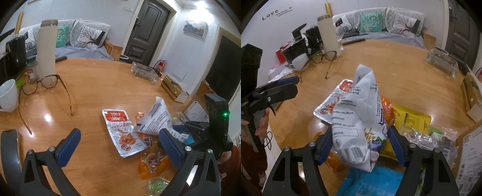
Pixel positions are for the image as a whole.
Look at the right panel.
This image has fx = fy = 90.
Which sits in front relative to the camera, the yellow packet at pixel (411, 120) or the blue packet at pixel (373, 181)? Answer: Should be the blue packet.
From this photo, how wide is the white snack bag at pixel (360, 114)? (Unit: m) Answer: 0.071 m wide.
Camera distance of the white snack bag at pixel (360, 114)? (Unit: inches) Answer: It's roughly 4.2 in from the lens.
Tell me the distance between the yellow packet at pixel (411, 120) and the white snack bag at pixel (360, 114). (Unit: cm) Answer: Estimated: 9.5 cm.
